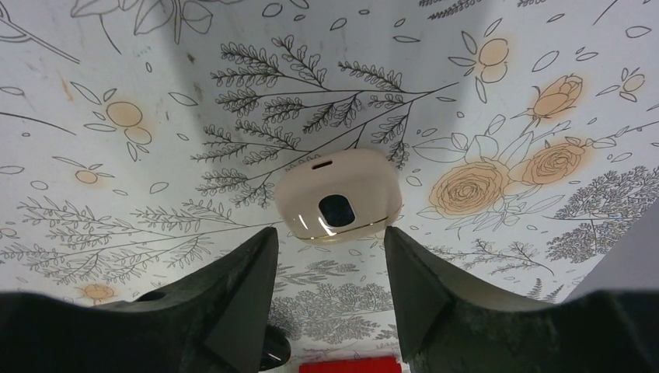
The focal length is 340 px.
### teleop check: sideways distance from claw to the closed cream rounded case at pixel <338, 196>? In millimetres, please. Positive means right.
3

### From the camera, how far is the closed cream rounded case at pixel <338, 196>? In millimetres, please.
134

